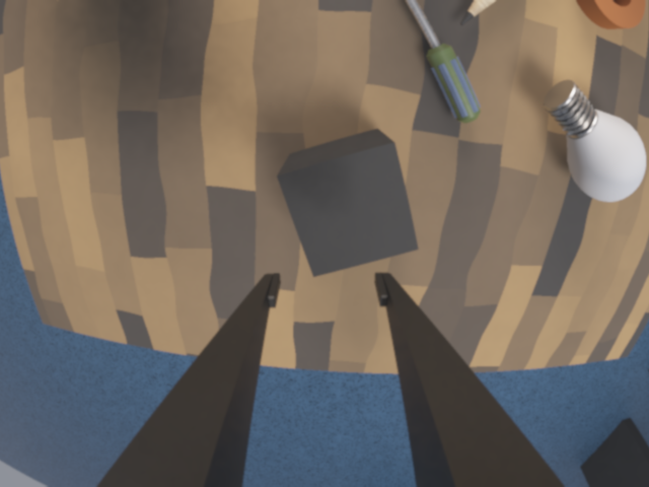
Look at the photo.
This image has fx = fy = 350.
What distance is the cube at pixel (x=348, y=202) from the camera at (cm)? Use a full sentence.
=> The cube at pixel (x=348, y=202) appears at a camera distance of 15.7 centimetres.
How far apart, point to point, are the bulb at pixel (x=596, y=145) and the cube at pixel (x=348, y=202) (cm)? Use a full sentence.
=> The straight-line distance between the bulb at pixel (x=596, y=145) and the cube at pixel (x=348, y=202) is 15.0 centimetres.
The surface at (x=234, y=299) vs the screwdriver at pixel (x=448, y=72): how much deeper into the scene is the first (cm)? Use a full sentence.
=> The camera's distance to the surface at (x=234, y=299) is greater than its distance to the screwdriver at pixel (x=448, y=72) by 8.3 centimetres.
What is the depth value of the surface at (x=234, y=220) (cm)? Use a full sentence.
=> Judging by eye, the surface at (x=234, y=220) is 22.1 centimetres from the camera.
If you stretched a string from the screwdriver at pixel (x=448, y=72) straight to the surface at (x=234, y=299), how long would it be (cm)? Use a full sentence.
=> The estimated distance from the surface at (x=234, y=299) to the screwdriver at pixel (x=448, y=72) is 20.7 centimetres.
What is the true 3D distance from the surface at (x=576, y=310) to the surface at (x=356, y=48) (cm)? Use a full sentence.
=> The distance from the surface at (x=576, y=310) to the surface at (x=356, y=48) is 28.5 centimetres.
How far off is the bulb at pixel (x=596, y=145) from whoever took this picture (cm)? Use a full sentence.
=> Seen from the camera, the bulb at pixel (x=596, y=145) lies at a depth of 15.0 centimetres.
